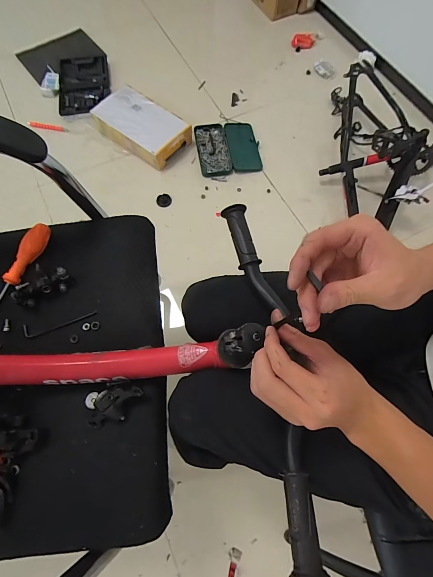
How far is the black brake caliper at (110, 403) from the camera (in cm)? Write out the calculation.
Opposite edges: (86, 407), (144, 393)
Actual size ≈ 8.0 cm
Size in pixels = √((144 − 86)² + (407 − 393)²) = 60 px
Focal length ≈ 290 px
Distance = focal length × actual size ÷ size in pixels = 290 × 8.0 ÷ 60 = 38.7 cm
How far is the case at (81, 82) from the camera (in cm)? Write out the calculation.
Opposite edges: (85, 56), (85, 114)
Actual size ≈ 24.4 cm
Size in pixels = 114 − 56 = 58 px
Distance = focal length × actual size ÷ size in pixels = 290 × 24.4 ÷ 58 = 122.0 cm
